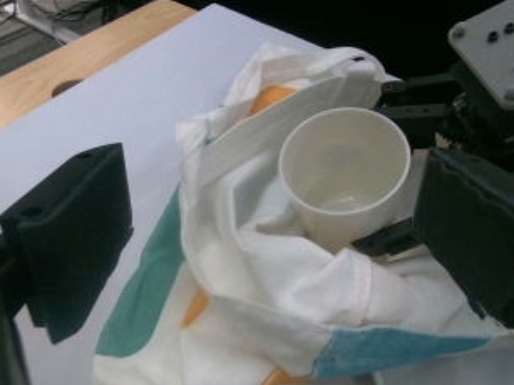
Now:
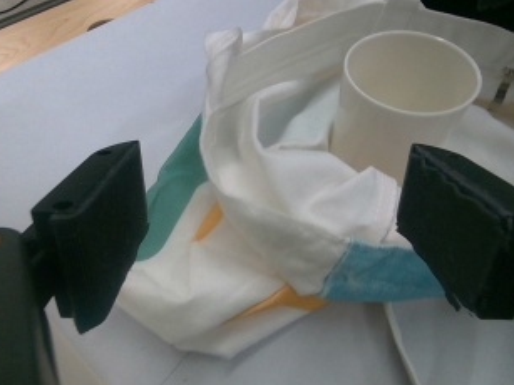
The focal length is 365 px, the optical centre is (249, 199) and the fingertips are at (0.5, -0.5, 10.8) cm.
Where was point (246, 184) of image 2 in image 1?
[230, 277]
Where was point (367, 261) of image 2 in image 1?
[351, 345]
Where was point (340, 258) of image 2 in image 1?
[327, 345]
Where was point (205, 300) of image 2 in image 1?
out of view
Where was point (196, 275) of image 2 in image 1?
[190, 367]
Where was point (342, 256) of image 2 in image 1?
[328, 343]
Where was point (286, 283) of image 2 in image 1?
[278, 366]
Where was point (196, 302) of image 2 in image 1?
out of view
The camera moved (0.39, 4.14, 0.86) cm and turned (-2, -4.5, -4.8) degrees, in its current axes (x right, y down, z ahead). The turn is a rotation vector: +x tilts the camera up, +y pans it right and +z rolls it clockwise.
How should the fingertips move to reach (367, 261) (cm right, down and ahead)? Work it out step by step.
In image 1: (351, 345)
Lens distortion: small
Corrected for the turn = (351, 345) rotated by (2, 4.5, 4.8) degrees = (369, 343)
Shift in y = 343 - 261 = 82 px
Pixels from centre = 343 - 199 = 144 px
Depth = (focal length * move down - pixels from centre * move ahead) / shift = (365 * 4.14 - 144 * 0.86) / 82 = (1511.1 - 123.84) / 82 = 1387.26 / 82 = 16.9 cm
Right of the camera = (x - centre x) * depth / focal length = (367 - 249) * 16.9 / 365 = 5.5 cm
Down from the camera = (y - centre y) * depth / focal length = (261 - 199) * 16.9 / 365 = 2.9 cm
Offset = (right, down, depth) - fingertips = (5.5, 2.9, 16.9) - (0.5, -0.5, 10.8) = (5.0, 3.4, 6.1) cm
Between the fingers? no
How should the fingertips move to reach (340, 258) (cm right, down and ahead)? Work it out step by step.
In image 1: (327, 345)
Lens distortion: small
Corrected for the turn = (327, 345) rotated by (2, 4.5, 4.8) degrees = (344, 340)
Shift in y = 340 - 258 = 82 px
Pixels from centre = 340 - 199 = 141 px
Depth = (focal length * move down - pixels from centre * move ahead) / shift = (365 * 4.14 - 141 * 0.86) / 82 = (1511.1 - 121.26) / 82 = 1389.84 / 82 = 16.9 cm
Right of the camera = (x - centre x) * depth / focal length = (340 - 249) * 16.9 / 365 = 4.2 cm
Down from the camera = (y - centre y) * depth / focal length = (258 - 199) * 16.9 / 365 = 2.7 cm
Offset = (right, down, depth) - fingertips = (4.2, 2.7, 16.9) - (0.5, -0.5, 10.8) = (3.7, 3.2, 6.1) cm
Between the fingers? no
